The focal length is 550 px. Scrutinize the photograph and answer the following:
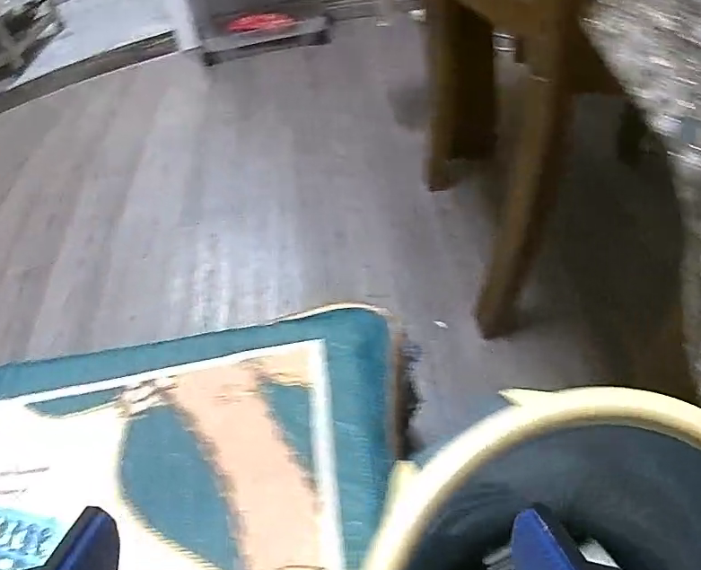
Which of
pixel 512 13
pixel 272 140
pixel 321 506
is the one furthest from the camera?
pixel 272 140

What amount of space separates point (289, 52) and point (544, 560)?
1.446m

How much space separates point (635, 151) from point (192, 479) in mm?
908

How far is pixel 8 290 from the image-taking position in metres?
0.851

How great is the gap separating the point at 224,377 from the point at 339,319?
93 mm

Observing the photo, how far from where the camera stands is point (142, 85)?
1.376m

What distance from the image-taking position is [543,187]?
495 mm

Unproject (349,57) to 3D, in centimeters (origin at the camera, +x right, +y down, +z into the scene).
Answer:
(0.4, -56.7, 128.7)

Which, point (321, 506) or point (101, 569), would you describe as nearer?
point (101, 569)

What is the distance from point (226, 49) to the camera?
4.545 feet

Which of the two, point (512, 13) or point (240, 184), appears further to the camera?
point (240, 184)

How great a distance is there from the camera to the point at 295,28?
1359mm

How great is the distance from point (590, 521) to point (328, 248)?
0.536 meters

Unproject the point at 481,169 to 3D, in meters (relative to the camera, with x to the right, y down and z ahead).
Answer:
(0.220, -0.199, 0.903)

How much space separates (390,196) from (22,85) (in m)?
1.590

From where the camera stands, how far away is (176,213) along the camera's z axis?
3.019 feet

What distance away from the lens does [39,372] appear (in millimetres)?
397

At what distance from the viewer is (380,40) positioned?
1347mm

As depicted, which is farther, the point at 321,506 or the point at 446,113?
the point at 446,113

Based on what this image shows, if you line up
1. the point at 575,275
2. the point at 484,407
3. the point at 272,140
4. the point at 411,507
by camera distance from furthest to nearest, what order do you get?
1. the point at 272,140
2. the point at 575,275
3. the point at 484,407
4. the point at 411,507

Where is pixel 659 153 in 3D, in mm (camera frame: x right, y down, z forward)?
(577, -265, 906)

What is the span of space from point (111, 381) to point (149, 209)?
2.038ft

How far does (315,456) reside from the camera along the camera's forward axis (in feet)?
1.054
